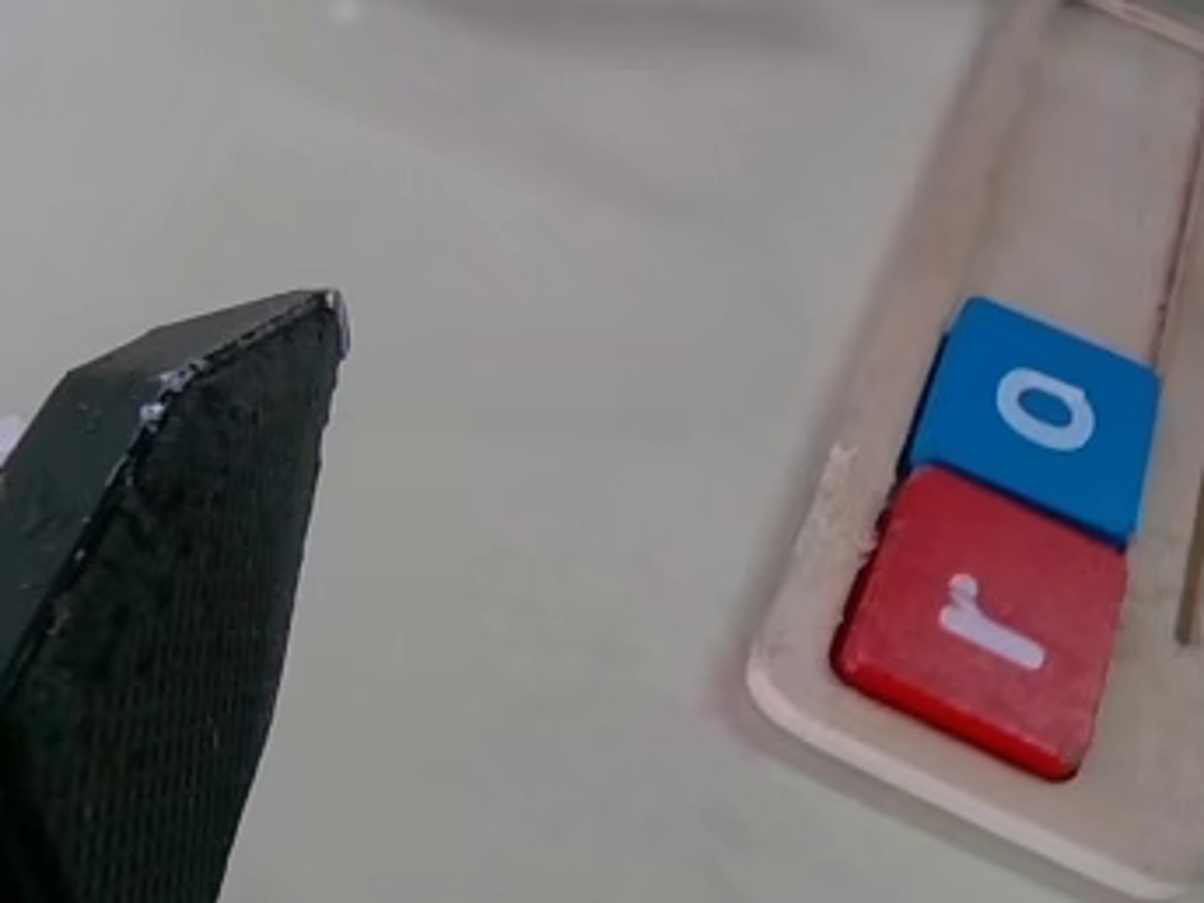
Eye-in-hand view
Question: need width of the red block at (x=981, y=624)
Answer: 31 mm

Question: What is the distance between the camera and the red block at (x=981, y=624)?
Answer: 168 mm

